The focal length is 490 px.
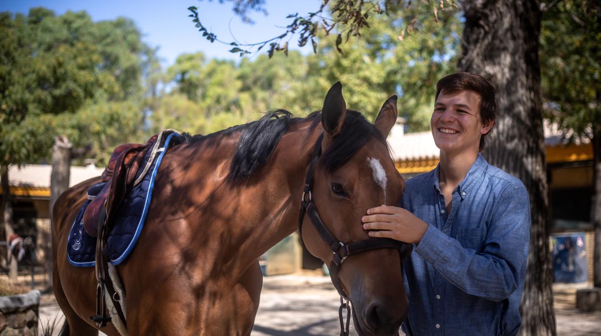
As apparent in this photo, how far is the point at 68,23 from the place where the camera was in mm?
30969

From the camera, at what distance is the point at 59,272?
3408mm

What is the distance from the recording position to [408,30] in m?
3.50

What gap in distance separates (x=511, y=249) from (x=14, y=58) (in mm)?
14991

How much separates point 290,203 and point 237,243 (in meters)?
0.35

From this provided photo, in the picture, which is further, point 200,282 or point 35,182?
point 35,182

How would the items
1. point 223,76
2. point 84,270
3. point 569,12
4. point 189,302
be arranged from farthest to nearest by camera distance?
point 223,76 > point 569,12 > point 84,270 > point 189,302

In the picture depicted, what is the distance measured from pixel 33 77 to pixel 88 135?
3.60 m

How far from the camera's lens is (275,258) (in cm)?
1587

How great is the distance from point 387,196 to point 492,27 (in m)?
3.19

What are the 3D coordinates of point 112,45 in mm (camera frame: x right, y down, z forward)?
(-14683, -9631, 38188)

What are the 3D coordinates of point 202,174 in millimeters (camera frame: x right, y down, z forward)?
(-511, 37, 2555)

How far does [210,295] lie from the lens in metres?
2.32

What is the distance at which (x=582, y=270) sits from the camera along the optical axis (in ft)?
40.1

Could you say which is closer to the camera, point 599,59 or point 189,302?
point 189,302

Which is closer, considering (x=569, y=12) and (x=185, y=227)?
(x=185, y=227)

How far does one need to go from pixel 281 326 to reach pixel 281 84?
2882 cm

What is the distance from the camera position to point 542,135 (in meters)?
4.38

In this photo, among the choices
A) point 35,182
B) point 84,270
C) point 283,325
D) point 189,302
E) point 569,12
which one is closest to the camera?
point 189,302

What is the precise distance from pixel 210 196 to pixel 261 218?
31cm

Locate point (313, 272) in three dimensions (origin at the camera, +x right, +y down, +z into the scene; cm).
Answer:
(43, 350, 1638)

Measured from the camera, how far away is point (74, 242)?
298 cm

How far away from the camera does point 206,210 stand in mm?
2449
